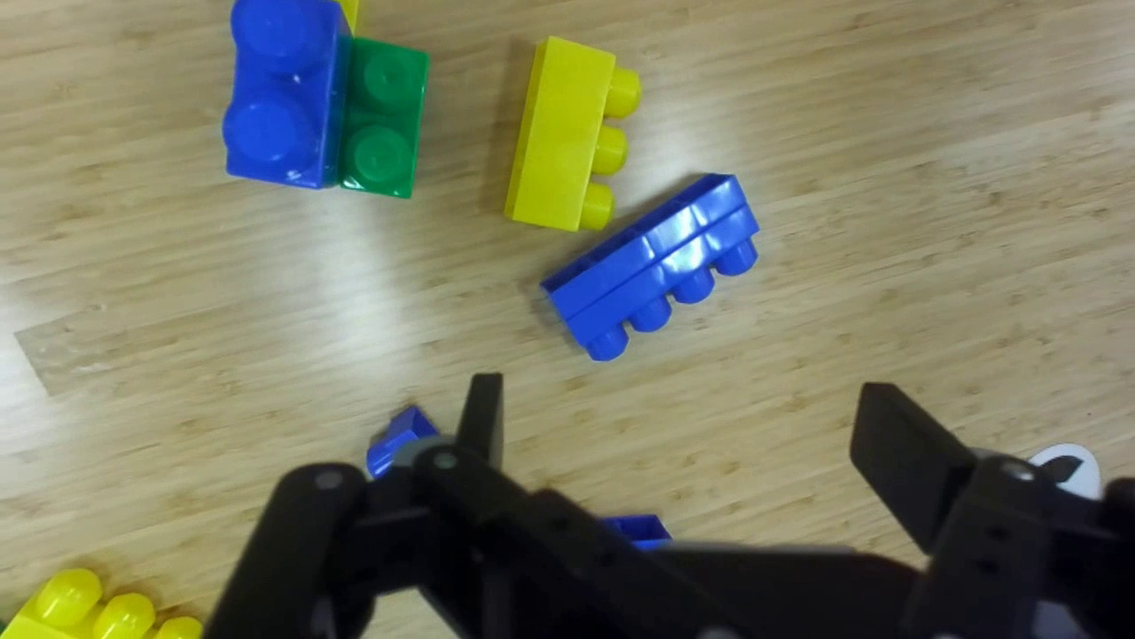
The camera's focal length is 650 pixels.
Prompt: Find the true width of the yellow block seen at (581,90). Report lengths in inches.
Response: 2.2

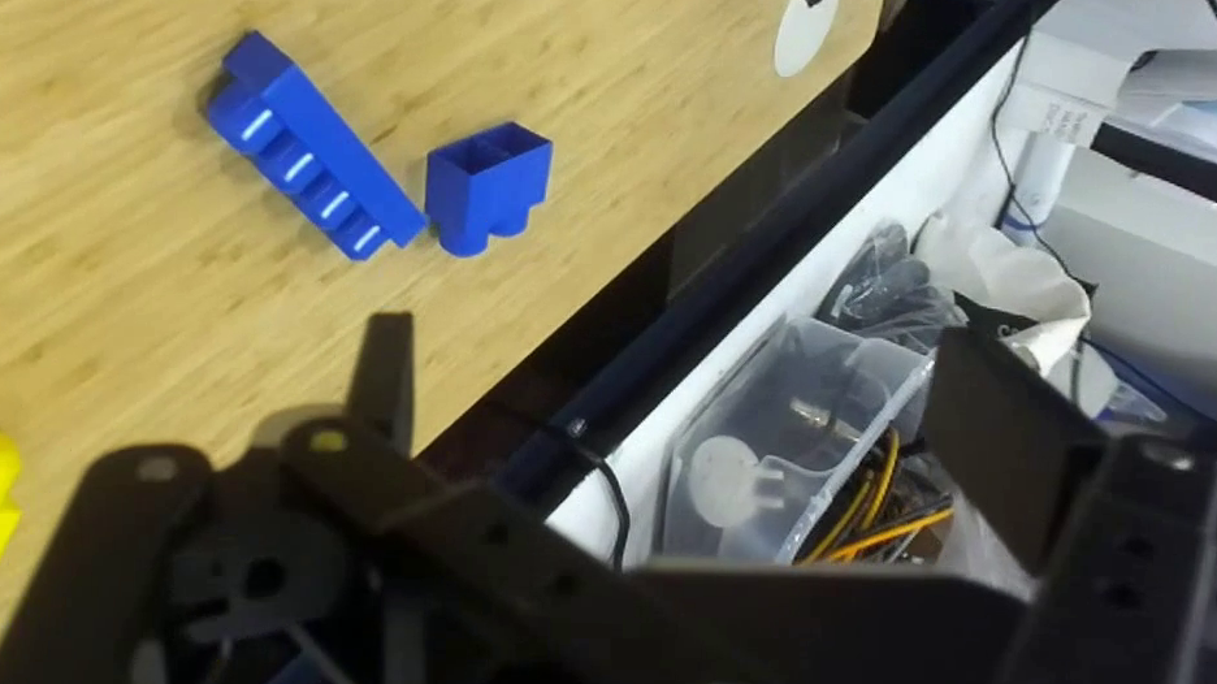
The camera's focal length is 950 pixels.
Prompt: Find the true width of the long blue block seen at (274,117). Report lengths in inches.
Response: 1.5

